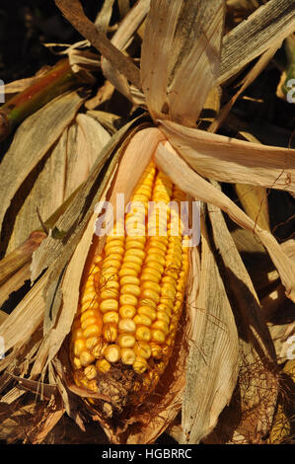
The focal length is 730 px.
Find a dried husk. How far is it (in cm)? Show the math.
Position in the image: (207, 350)
Edges: (197, 441), (203, 218)
Size in pixels = sqrt((203 - 197)^2 + (441 - 218)^2) = 223 px
Actual size ≈ 15.4 cm
Distance from the camera = focal length * actual size / size in pixels = 730 * 15.4 / 223 = 50.4 cm
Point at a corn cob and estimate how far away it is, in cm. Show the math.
Position in the image: (133, 295)
Edges: (100, 390), (163, 175)
Size in pixels = sqrt((163 - 100)^2 + (390 - 175)^2) = 224 px
Actual size ≈ 15.0 cm
Distance from the camera = focal length * actual size / size in pixels = 730 * 15.0 / 224 = 48.9 cm
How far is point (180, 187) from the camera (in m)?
0.540
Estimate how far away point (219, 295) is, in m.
0.521
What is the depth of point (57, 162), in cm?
62.0
